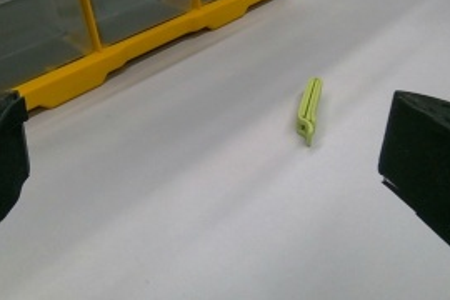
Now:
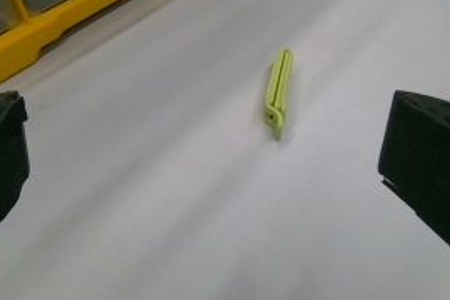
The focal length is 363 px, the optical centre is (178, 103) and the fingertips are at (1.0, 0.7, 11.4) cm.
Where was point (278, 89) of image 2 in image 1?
[309, 105]
